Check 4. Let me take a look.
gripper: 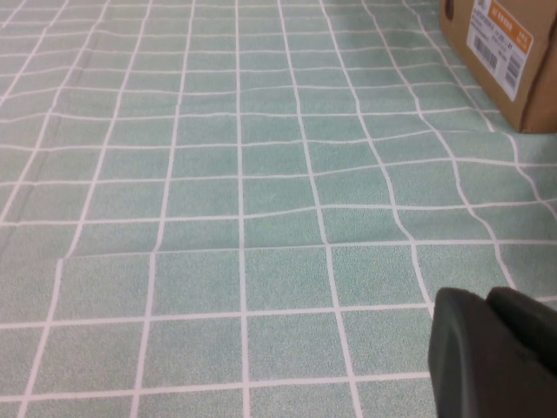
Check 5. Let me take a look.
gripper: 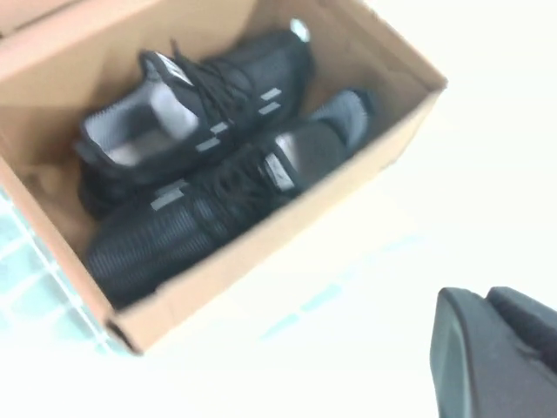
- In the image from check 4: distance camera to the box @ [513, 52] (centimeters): 38.3
